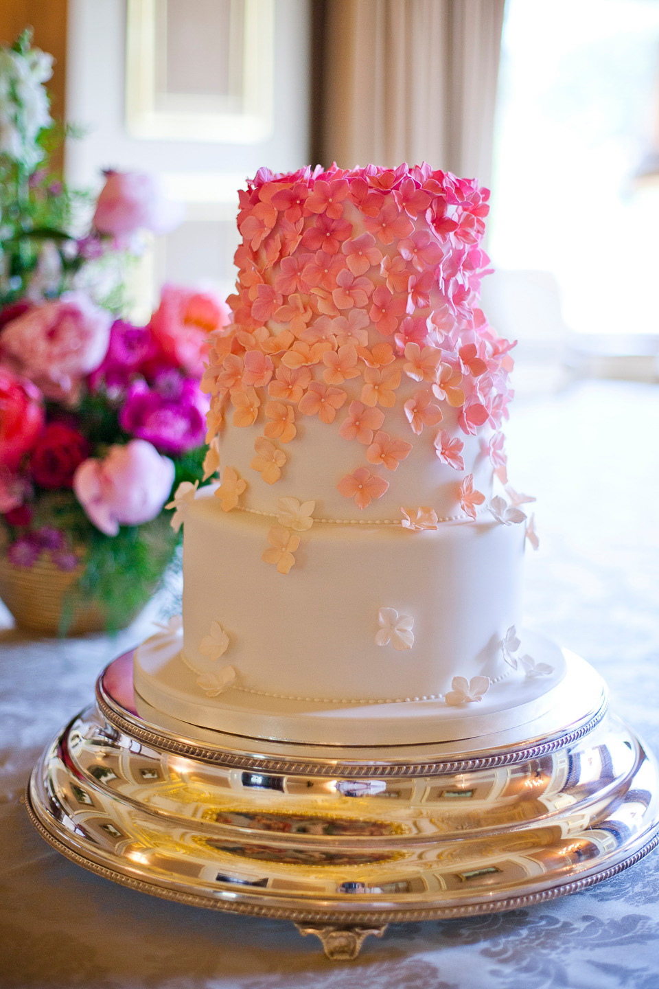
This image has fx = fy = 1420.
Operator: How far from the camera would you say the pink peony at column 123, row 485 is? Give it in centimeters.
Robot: It's 129.0cm away.
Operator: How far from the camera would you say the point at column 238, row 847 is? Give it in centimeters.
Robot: It's 90.9cm away.
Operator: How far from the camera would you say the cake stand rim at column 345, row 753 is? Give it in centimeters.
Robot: It's 93.1cm away.
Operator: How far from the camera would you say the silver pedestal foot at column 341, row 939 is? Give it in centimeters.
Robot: It's 89.4cm away.
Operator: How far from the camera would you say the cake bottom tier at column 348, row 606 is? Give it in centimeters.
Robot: It's 96.2cm away.
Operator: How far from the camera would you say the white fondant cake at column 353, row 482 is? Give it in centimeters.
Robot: It's 96.5cm away.
